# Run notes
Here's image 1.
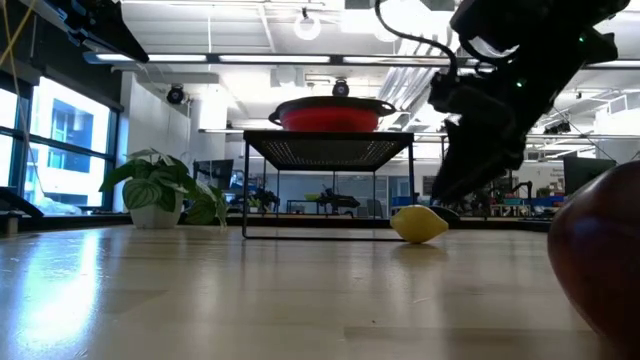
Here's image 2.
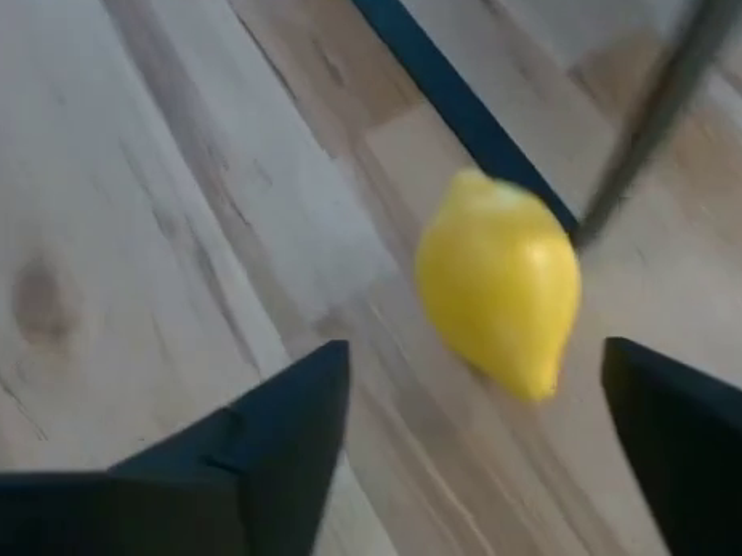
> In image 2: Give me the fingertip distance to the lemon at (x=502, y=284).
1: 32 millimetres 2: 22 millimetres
2
